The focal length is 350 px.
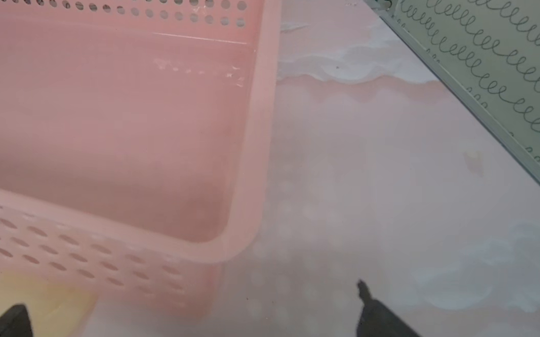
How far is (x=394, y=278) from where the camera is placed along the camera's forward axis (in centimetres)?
22.1

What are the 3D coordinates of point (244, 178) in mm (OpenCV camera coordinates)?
(-11, 3, 135)

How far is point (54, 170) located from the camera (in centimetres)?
20.9

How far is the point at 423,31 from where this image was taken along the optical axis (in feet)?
1.46

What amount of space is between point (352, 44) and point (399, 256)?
0.672ft

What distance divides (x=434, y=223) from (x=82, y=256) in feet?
0.69

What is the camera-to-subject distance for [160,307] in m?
0.17

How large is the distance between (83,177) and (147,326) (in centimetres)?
9.8

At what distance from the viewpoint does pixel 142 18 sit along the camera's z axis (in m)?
0.32

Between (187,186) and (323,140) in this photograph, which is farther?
(323,140)

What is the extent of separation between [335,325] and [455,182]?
0.14 metres

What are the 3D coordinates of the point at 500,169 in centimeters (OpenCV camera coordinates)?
(15.6, -0.2, 28.7)

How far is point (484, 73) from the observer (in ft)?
1.25

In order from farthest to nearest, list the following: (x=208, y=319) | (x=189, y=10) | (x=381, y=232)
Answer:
(x=189, y=10) > (x=381, y=232) > (x=208, y=319)

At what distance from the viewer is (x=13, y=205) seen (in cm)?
10.9

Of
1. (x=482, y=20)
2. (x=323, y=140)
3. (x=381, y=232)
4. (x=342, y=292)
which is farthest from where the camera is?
(x=482, y=20)

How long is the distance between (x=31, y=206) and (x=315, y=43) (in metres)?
0.31

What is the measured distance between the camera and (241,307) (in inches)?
7.54

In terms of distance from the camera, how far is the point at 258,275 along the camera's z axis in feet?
0.67

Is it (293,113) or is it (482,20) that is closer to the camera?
(293,113)

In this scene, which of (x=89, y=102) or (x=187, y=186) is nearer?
(x=187, y=186)

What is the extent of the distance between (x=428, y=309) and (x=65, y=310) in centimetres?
19.1

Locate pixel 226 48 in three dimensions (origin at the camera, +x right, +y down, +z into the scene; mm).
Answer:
(-42, -109, 327)
